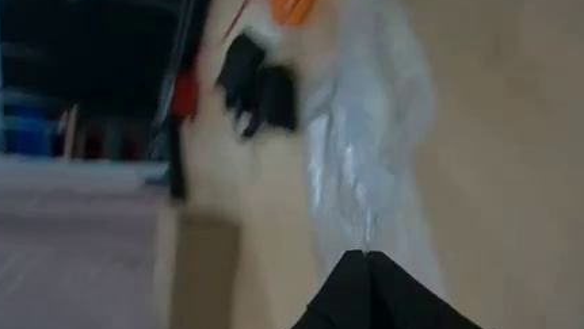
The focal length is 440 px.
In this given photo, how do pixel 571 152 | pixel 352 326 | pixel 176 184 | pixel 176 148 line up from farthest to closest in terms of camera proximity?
pixel 176 148 → pixel 176 184 → pixel 571 152 → pixel 352 326

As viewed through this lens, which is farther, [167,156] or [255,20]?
[167,156]

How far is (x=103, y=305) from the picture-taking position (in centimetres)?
109.3

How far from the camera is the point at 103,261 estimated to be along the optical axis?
1.183 m

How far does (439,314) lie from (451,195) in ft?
0.292

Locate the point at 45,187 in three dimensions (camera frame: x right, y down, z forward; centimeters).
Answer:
(-69.4, 6.8, 130.0)

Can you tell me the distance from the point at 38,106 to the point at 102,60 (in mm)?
900

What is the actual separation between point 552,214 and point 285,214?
0.613ft

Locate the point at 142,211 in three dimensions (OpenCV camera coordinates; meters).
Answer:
(-0.438, 0.143, 1.336)

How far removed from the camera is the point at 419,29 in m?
0.178

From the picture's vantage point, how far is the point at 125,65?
200.13 inches

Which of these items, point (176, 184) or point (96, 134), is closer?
point (176, 184)

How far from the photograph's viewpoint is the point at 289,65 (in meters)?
0.304

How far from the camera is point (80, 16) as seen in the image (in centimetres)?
472.4

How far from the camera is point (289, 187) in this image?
28.3 cm

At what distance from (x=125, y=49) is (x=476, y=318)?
5328 millimetres

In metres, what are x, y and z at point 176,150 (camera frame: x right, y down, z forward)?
(-0.161, -0.018, 0.638)

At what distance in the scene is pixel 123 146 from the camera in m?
4.102

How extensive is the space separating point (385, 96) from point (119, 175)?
1.374 m

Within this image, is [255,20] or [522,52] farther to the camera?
[255,20]

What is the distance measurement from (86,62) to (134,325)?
14.975 ft

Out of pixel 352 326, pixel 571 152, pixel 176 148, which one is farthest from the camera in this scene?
pixel 176 148

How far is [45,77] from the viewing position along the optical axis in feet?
16.424
